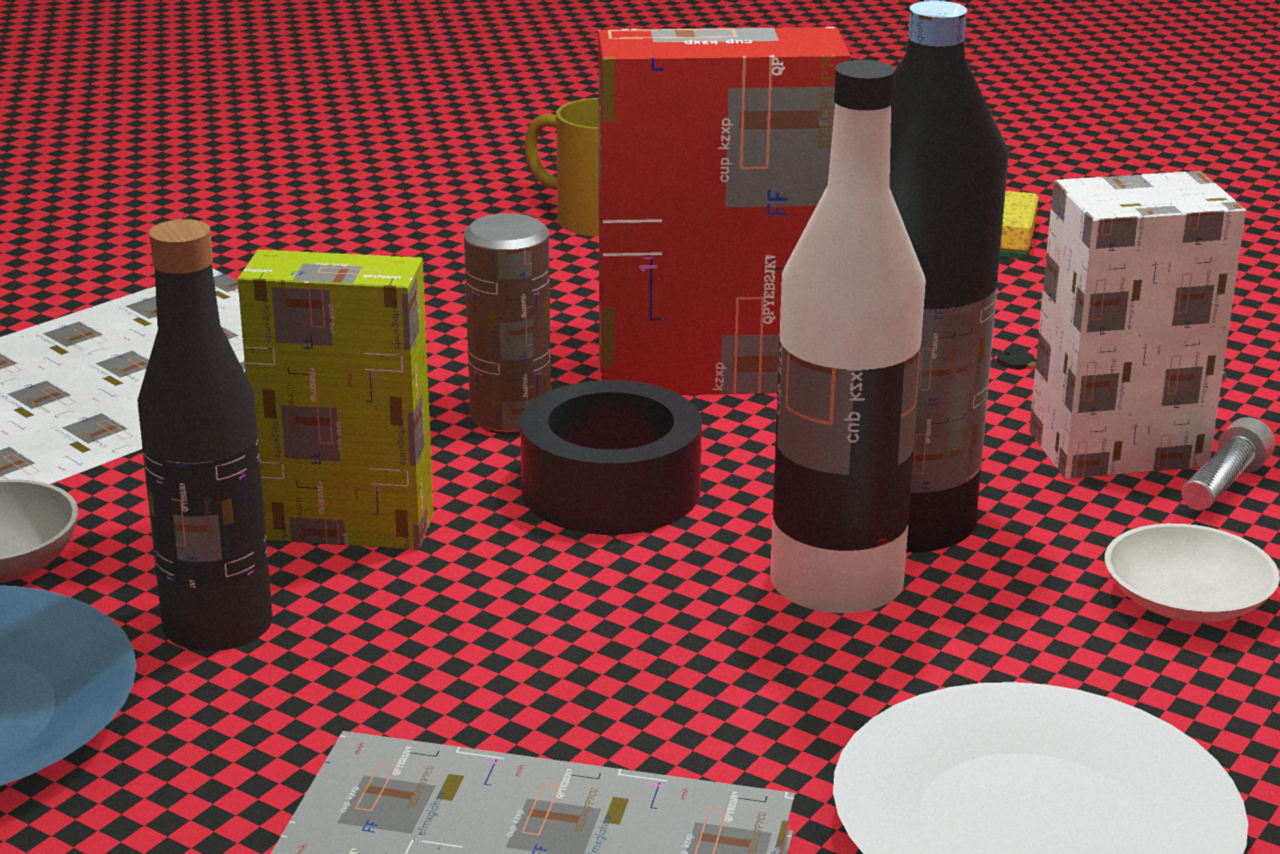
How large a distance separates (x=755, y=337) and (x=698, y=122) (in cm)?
15.4

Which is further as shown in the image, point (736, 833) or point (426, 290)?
point (426, 290)

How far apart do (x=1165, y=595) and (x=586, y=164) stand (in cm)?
63.3

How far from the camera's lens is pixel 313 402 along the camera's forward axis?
1.234 meters

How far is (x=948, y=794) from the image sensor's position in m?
1.060

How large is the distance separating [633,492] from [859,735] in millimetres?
255

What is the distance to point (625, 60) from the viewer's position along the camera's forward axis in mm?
1345

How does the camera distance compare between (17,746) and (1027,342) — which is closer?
(17,746)

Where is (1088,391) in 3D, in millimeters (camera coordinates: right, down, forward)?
(272, -22, 1327)

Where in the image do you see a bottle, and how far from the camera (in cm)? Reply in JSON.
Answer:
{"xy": [201, 457], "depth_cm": 112.2}

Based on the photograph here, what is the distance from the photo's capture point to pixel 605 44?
136.8 cm

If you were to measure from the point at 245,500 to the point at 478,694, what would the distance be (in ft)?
0.522

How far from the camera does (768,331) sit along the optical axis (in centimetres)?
143.5

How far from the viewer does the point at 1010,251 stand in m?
1.662

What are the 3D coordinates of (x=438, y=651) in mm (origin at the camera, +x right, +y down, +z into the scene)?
(-108, 121, 1177)

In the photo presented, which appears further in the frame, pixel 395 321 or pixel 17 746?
pixel 395 321

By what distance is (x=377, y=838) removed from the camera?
3.271ft

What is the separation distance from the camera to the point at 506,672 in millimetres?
1159

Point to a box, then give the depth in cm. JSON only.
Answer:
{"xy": [1134, 322], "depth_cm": 131.0}
